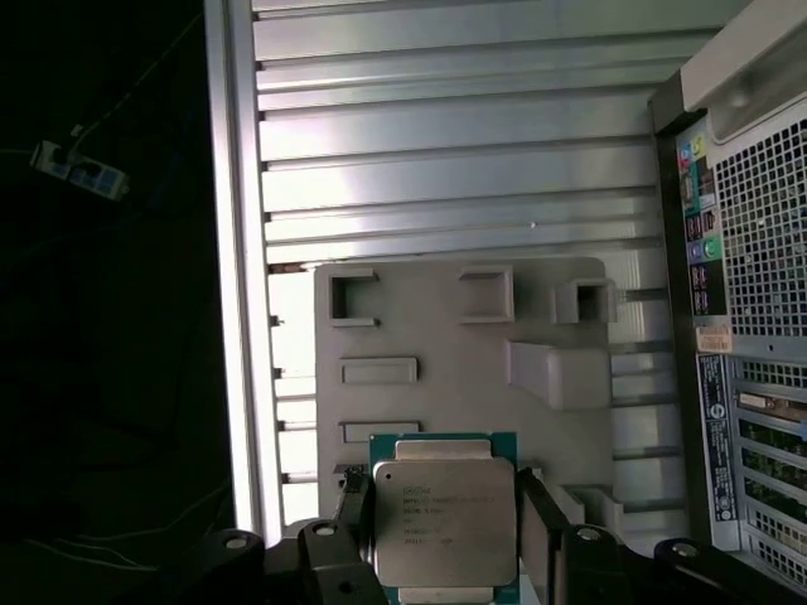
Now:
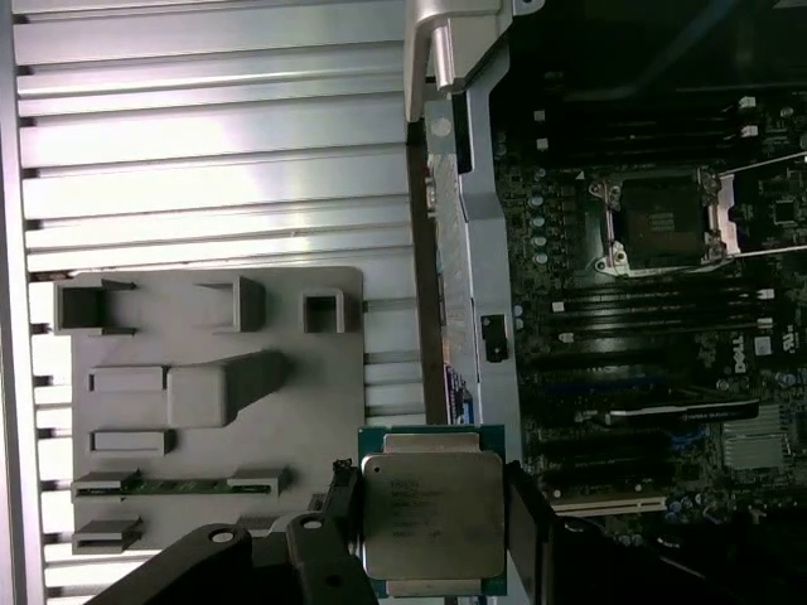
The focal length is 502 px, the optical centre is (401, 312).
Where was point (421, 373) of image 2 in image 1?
[674, 363]
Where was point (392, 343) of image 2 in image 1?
[634, 333]
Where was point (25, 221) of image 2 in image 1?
[264, 213]
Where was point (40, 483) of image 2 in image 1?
[281, 475]
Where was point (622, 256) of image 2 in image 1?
out of view
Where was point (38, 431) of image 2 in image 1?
[277, 423]
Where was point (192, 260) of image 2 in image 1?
[427, 251]
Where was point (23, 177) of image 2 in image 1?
[262, 170]
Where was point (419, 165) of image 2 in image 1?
[670, 156]
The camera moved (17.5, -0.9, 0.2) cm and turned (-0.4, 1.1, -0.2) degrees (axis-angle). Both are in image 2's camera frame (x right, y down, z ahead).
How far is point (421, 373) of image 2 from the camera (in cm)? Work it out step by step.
In image 1: (674, 363)
Lens distortion: small
Without the rotation = (674, 363) rotated by (0.4, -1.1, 0.2) degrees = (661, 360)
Shift in x = 661 - 421 = 240 px
Pixels from centre = 661 - 401 = 260 px
Depth = (focal length * move right - pixels from centre * move ahead) / shift = (502 * 17.5 - 260 * 0.2) / 240 = (8785 - 52) / 240 = 8733 / 240 = 36.4 cm
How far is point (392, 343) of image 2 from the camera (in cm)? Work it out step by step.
In image 1: (634, 333)
Lens distortion: small
Without the rotation = (634, 333) rotated by (0.4, -1.1, 0.2) degrees = (622, 330)
Shift in x = 622 - 392 = 230 px
Pixels from centre = 622 - 401 = 221 px
Depth = (focal length * move right - pixels from centre * move ahead) / shift = (502 * 17.5 - 221 * 0.2) / 230 = (8785 - 44.2) / 230 = 8740.8 / 230 = 38.0 cm
